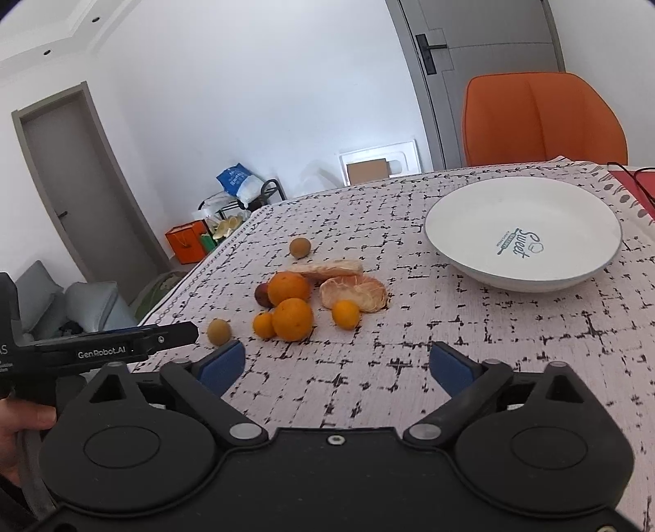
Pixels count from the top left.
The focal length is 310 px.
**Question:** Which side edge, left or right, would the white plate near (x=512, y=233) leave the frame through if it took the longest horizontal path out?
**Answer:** left

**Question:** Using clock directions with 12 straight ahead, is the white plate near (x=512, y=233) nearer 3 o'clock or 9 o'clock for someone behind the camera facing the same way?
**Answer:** 3 o'clock

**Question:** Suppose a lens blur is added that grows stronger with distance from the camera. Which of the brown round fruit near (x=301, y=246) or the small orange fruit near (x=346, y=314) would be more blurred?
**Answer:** the brown round fruit

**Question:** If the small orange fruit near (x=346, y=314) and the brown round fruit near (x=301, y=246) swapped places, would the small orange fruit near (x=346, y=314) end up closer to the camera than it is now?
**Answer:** no

